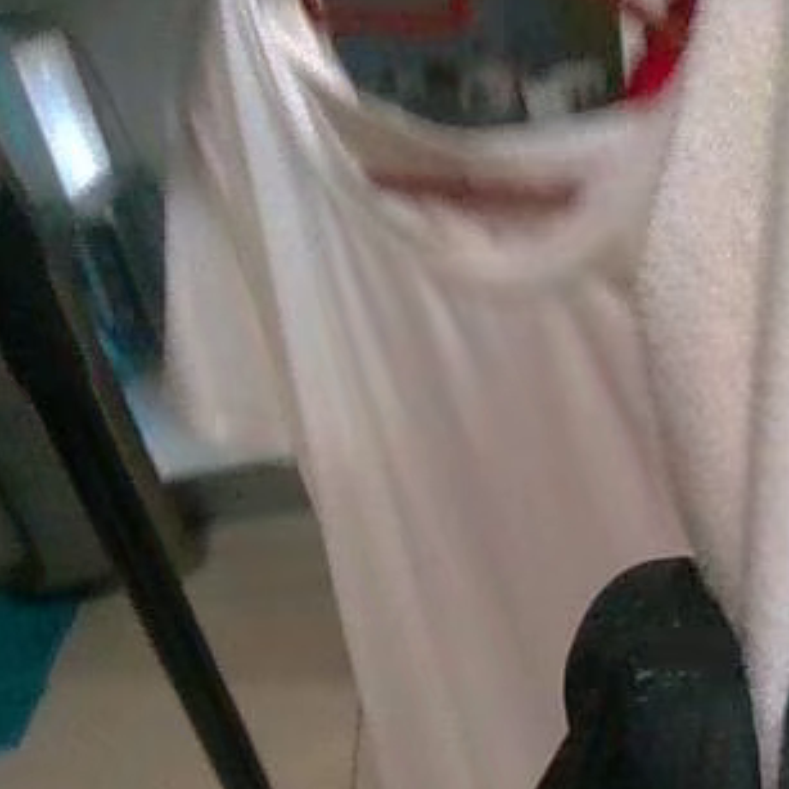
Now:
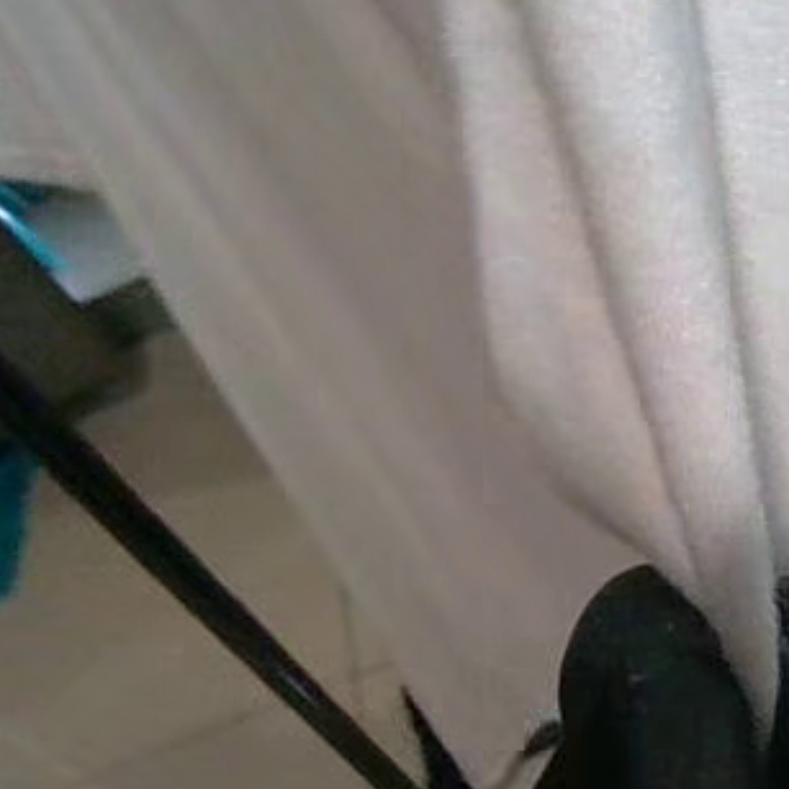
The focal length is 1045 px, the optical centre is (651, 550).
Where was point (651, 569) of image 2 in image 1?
on the gripper
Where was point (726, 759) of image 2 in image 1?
on the gripper
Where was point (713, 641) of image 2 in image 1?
on the gripper
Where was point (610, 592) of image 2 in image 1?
on the gripper
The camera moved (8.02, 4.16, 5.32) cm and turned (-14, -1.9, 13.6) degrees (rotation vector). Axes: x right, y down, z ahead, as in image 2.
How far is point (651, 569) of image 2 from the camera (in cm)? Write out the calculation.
Match in image 1: it moves with the camera, so can't triangulate
Depth ≈ 8.0 cm
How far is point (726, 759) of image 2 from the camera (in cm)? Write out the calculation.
Match in image 1: it moves with the camera, so can't triangulate
Depth ≈ 6.7 cm
